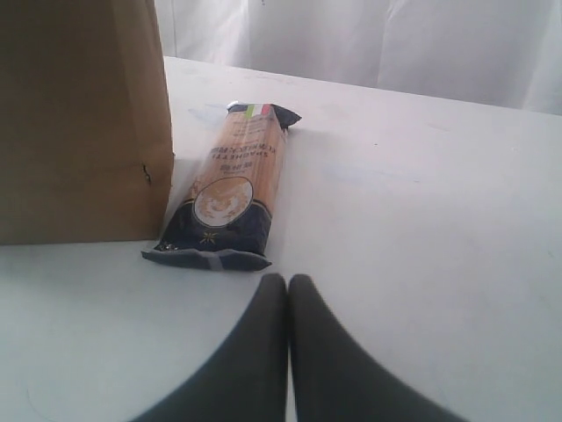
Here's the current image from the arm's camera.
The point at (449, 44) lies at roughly 27.4 in from the camera.
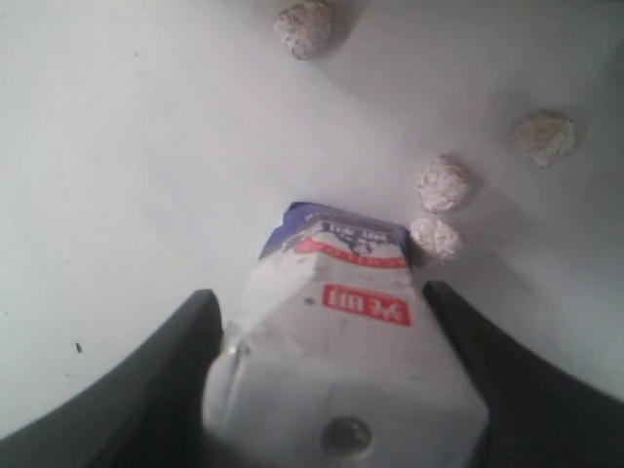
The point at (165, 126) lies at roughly 6.8 in from the camera.
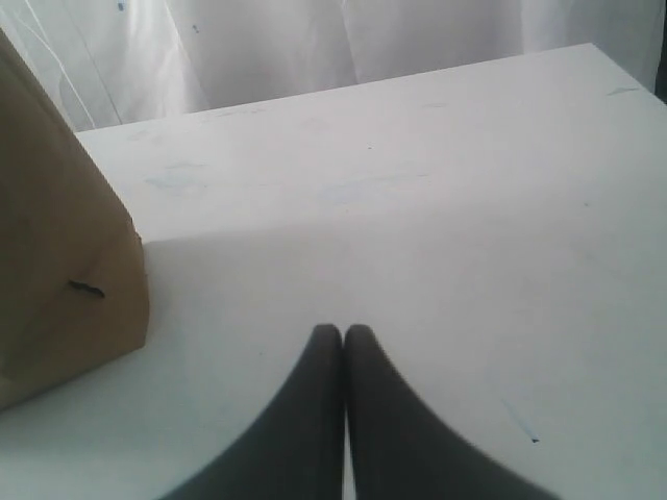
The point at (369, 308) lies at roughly 14.0 in from the camera.
